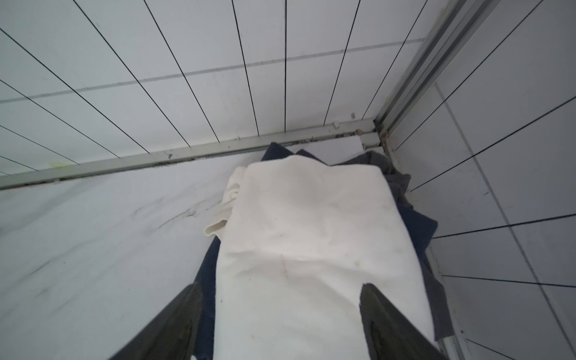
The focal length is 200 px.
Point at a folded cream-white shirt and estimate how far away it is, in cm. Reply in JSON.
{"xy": [312, 243], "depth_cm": 20.0}
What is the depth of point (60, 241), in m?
0.317
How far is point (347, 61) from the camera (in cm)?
27.0
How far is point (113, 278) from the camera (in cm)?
29.7
